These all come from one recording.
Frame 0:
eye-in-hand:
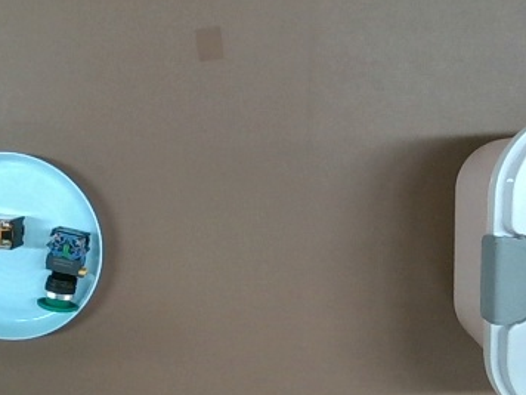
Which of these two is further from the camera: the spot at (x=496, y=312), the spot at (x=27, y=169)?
For the spot at (x=496, y=312) versus the spot at (x=27, y=169), the deeper object is the spot at (x=27, y=169).
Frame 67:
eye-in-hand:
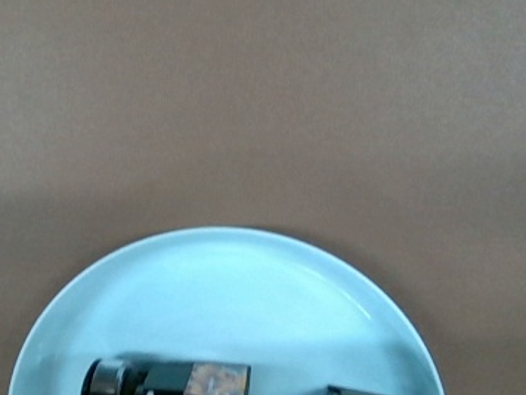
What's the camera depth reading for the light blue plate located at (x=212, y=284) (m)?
The camera sees the light blue plate located at (x=212, y=284) at a depth of 0.238 m.
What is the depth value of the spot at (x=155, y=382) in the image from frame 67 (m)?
Relative to the camera, the spot at (x=155, y=382) in the image from frame 67 sits at a depth of 0.216 m.
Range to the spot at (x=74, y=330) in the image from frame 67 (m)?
The spot at (x=74, y=330) in the image from frame 67 appears at a camera distance of 0.235 m.
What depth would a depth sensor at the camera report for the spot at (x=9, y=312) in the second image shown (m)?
From the lens, the spot at (x=9, y=312) in the second image shown is about 0.242 m away.
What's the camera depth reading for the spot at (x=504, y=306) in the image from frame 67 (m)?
From where the picture was taken, the spot at (x=504, y=306) in the image from frame 67 is about 0.246 m away.
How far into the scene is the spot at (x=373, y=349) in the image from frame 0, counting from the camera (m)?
The spot at (x=373, y=349) in the image from frame 0 is at a depth of 0.581 m.
